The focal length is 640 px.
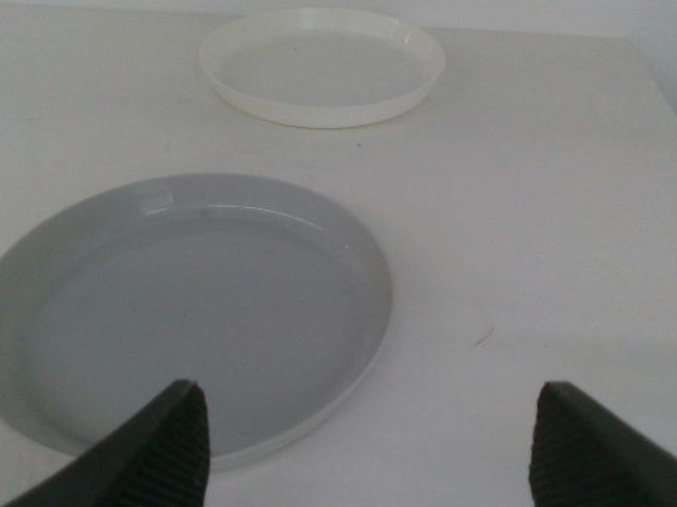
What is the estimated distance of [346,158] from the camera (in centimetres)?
40.9

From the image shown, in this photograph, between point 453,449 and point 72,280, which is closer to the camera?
point 453,449

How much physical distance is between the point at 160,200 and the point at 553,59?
361mm

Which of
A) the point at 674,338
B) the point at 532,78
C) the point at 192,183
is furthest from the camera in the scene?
the point at 532,78

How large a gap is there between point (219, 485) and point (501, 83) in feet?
1.268

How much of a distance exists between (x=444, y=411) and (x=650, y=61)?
474mm

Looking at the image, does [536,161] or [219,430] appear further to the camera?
[536,161]

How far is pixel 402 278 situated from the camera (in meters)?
0.321

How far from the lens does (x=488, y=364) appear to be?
0.916ft

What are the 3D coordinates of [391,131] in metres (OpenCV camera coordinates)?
(0.036, -0.084, 0.438)

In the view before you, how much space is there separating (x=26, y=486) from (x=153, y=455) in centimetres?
17.4

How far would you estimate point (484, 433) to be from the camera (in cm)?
25.1

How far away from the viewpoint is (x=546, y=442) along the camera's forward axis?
112 millimetres

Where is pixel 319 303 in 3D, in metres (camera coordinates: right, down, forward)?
(-0.009, 0.024, 0.304)

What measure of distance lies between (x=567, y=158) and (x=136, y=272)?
0.906ft

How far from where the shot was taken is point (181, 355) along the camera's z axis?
0.277 m

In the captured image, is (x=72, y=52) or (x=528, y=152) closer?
(x=528, y=152)

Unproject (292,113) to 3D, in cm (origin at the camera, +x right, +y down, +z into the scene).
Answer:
(-3.1, -9.6, 43.7)

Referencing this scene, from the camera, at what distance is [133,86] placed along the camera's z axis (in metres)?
0.483

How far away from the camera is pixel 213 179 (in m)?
0.360

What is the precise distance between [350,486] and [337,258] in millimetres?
127

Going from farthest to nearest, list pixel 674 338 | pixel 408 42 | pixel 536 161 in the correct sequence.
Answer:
1. pixel 408 42
2. pixel 536 161
3. pixel 674 338

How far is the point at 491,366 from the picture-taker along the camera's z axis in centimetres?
27.8
